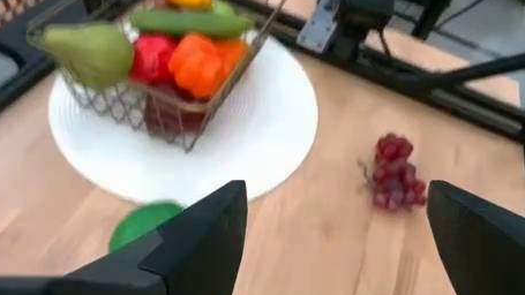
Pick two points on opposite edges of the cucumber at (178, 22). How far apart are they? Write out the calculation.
True size ≈ 16.3 cm
Endpoints: (129, 20), (251, 26)
Apparent size = √((251 - 129)² + (26 - 20)²) = 122 px
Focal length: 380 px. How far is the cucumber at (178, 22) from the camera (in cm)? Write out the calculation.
Depth = focal length × true size / apparent size = 380 × 16.3 / 122 = 50.8 cm
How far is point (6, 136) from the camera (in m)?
0.449
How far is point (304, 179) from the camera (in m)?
0.511
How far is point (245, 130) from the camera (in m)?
0.533
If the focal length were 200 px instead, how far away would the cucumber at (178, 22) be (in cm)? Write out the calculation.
Depth = focal length × true size / apparent size = 200 × 16.3 / 122 = 26.7 cm
